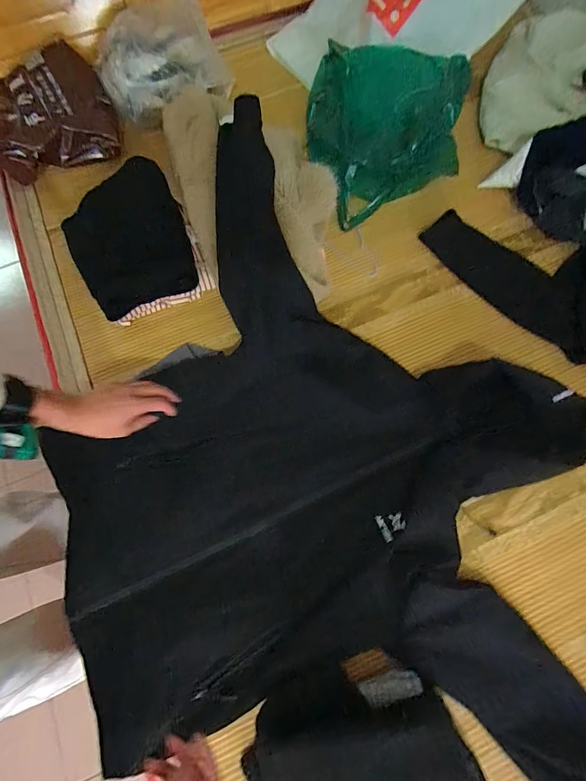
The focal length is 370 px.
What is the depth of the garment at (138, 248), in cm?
77.7
